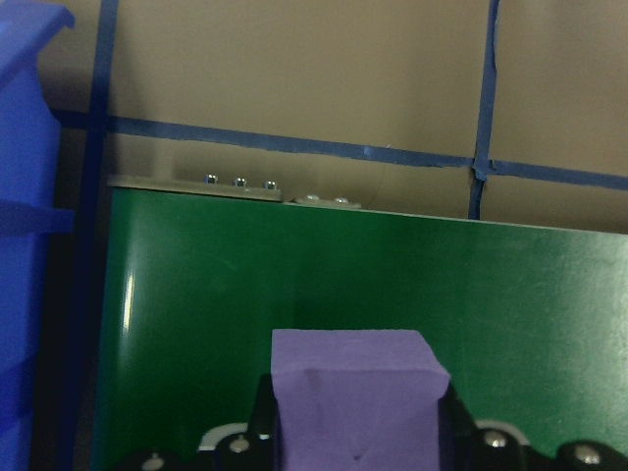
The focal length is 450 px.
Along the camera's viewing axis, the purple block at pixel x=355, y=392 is 14 centimetres out.
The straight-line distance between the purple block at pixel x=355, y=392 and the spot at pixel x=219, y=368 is 9 centimetres.
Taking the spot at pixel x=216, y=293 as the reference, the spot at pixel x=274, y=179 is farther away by 7 centimetres.
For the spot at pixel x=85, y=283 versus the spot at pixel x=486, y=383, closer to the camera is the spot at pixel x=486, y=383.
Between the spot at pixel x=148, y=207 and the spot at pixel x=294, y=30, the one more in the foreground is the spot at pixel x=148, y=207.
